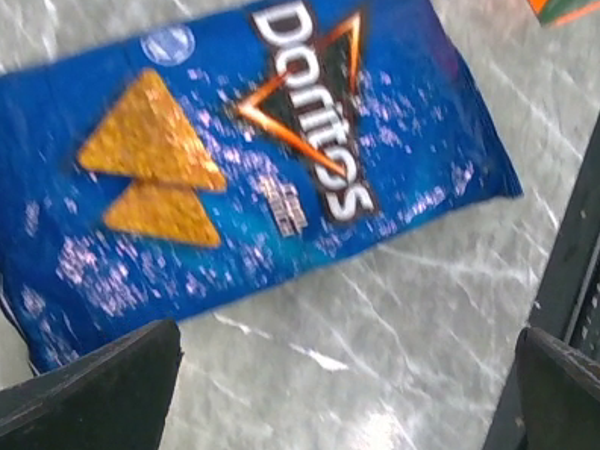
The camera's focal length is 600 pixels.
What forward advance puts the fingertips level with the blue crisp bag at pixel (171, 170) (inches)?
6.7
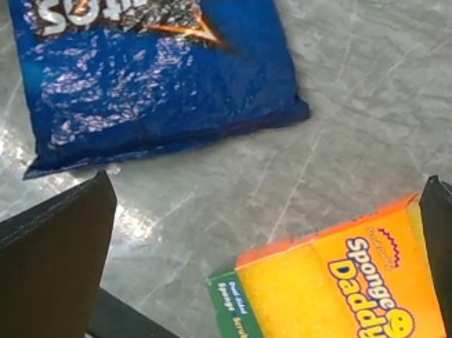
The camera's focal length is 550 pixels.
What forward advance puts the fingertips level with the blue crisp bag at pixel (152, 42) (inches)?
6.9
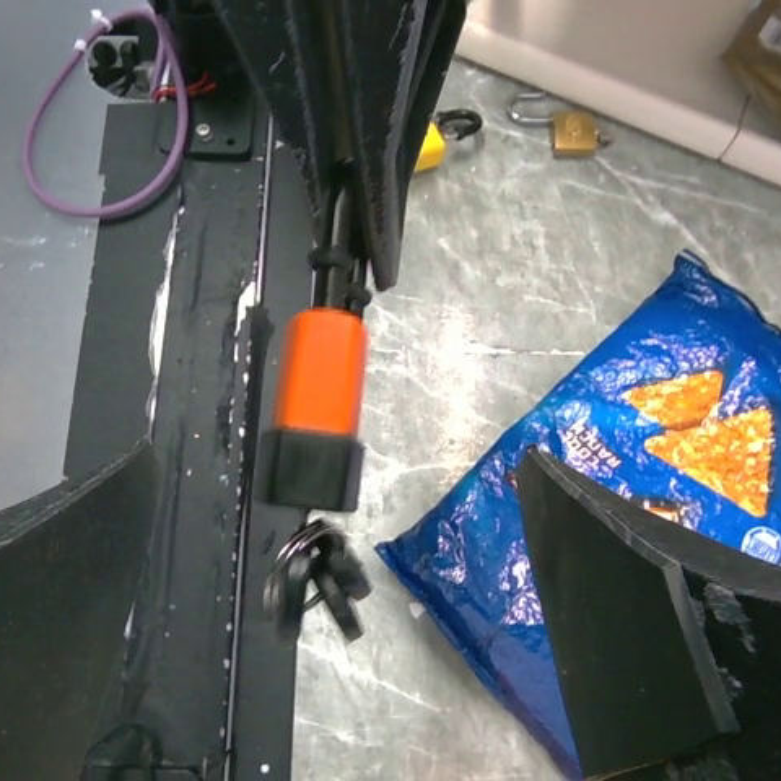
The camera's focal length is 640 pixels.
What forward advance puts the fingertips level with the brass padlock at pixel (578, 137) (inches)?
15.0
